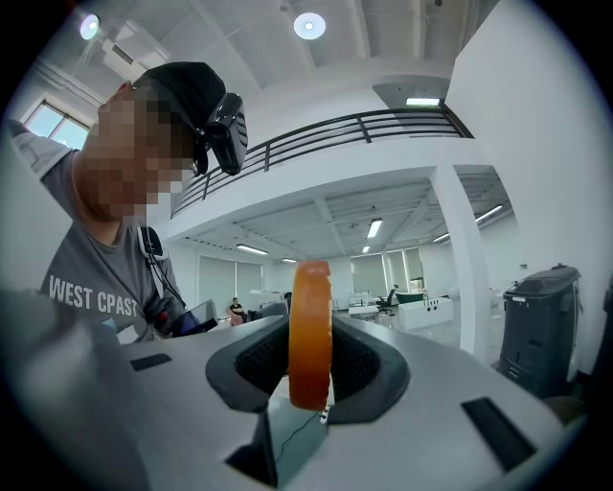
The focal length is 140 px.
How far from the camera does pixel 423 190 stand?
1403mm

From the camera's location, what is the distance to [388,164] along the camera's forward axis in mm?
965

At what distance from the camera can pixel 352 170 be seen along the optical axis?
102.8 cm

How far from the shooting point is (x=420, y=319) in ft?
7.439

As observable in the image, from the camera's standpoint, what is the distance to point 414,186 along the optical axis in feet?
4.403

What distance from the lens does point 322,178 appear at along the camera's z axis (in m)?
1.085

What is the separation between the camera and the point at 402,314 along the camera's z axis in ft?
8.147

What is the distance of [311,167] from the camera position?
3.701 ft
